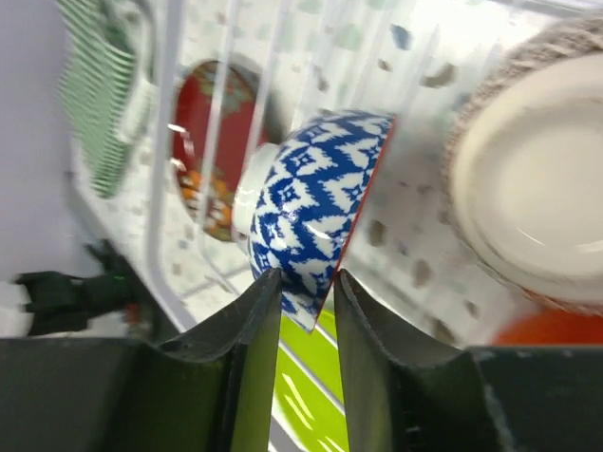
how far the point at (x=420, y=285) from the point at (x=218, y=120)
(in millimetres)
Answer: 231
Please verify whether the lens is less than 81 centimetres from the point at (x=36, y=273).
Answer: yes
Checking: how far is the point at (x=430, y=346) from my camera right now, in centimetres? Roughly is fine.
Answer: 7
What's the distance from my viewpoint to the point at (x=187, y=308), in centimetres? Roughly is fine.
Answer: 48
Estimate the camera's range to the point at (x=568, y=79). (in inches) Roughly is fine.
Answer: 4
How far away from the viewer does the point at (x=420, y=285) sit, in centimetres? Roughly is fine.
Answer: 24
